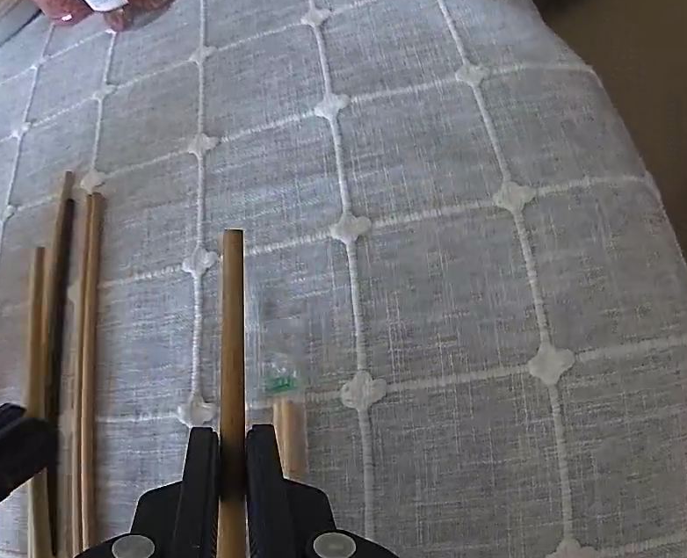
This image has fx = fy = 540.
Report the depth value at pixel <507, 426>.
It's 18.4 centimetres away.
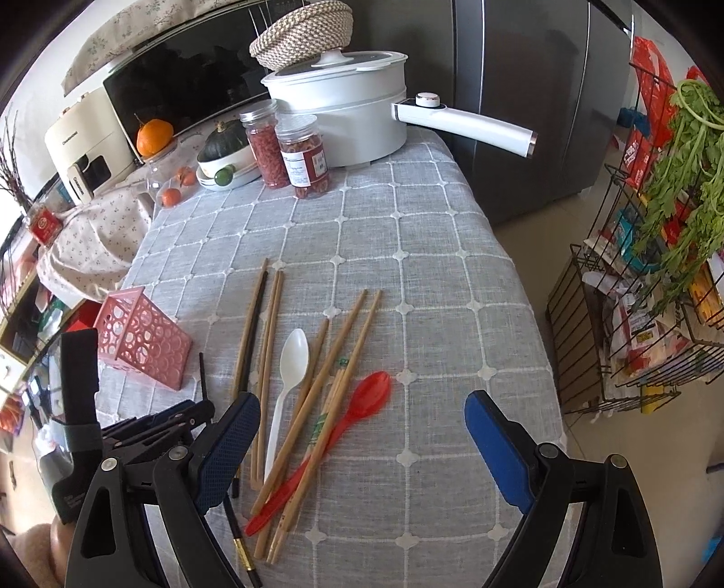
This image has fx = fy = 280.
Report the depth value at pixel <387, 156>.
It's 41.5 centimetres away.
